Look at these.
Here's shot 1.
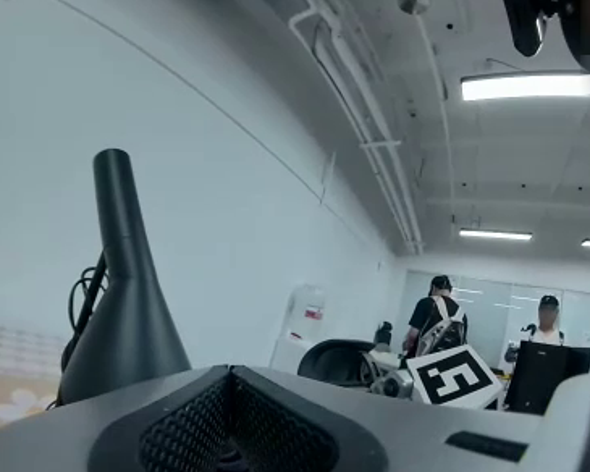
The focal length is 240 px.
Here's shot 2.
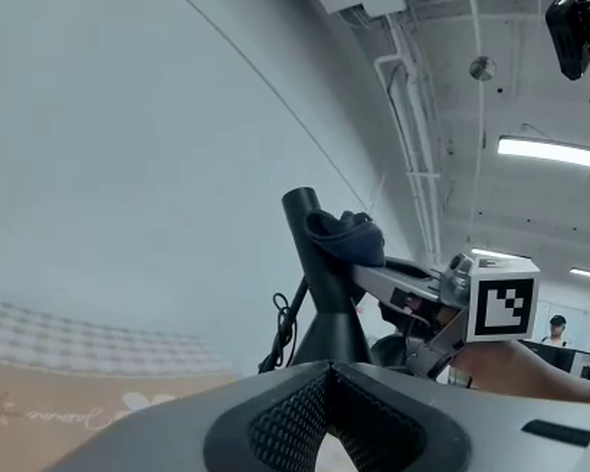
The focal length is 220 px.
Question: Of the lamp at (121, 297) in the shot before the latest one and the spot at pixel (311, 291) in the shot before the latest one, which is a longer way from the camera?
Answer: The spot at pixel (311, 291) in the shot before the latest one.

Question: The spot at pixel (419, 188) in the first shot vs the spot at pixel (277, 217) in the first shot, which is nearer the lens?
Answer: The spot at pixel (277, 217) in the first shot.

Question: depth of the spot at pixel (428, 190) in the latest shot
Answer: Around 2.50m.

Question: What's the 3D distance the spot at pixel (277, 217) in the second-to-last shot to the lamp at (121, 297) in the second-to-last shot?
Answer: Around 1.70m.

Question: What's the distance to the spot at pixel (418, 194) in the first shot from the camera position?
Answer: Around 4.38m.

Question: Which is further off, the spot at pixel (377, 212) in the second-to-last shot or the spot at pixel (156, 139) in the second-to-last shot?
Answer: The spot at pixel (377, 212) in the second-to-last shot.

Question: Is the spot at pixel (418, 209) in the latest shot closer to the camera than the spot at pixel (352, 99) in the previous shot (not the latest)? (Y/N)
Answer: N.

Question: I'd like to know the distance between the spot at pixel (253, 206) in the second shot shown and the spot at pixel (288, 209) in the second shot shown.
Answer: Around 1.00m.

